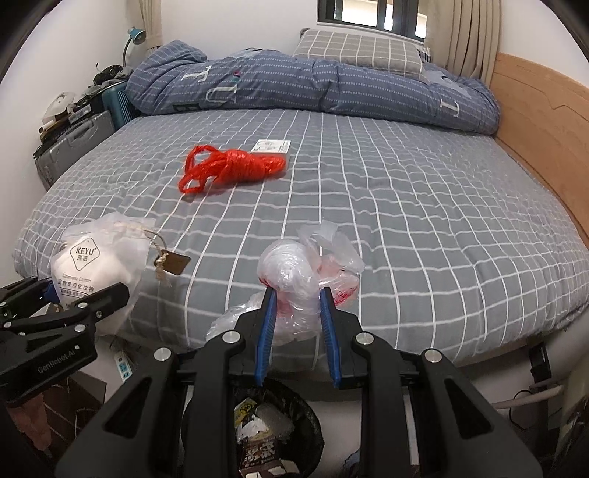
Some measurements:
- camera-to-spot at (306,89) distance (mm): 711
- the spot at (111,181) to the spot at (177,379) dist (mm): 584
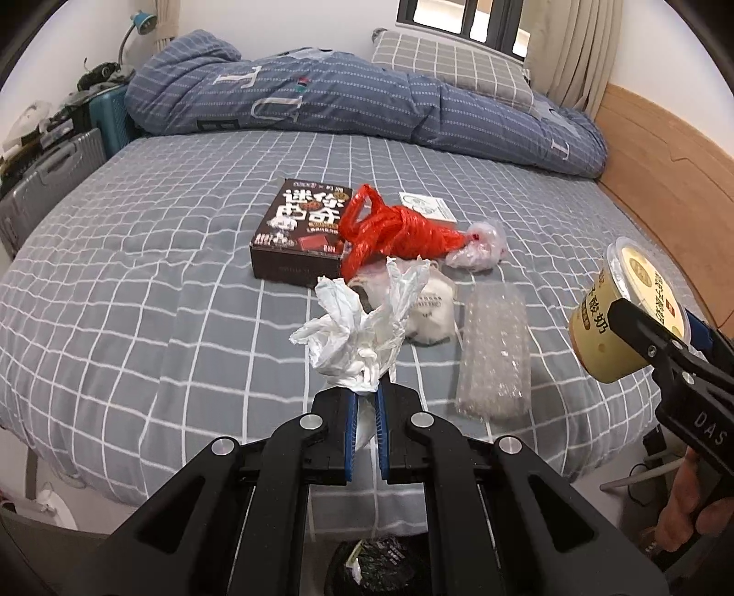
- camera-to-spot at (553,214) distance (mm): 557
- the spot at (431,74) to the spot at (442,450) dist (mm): 1040
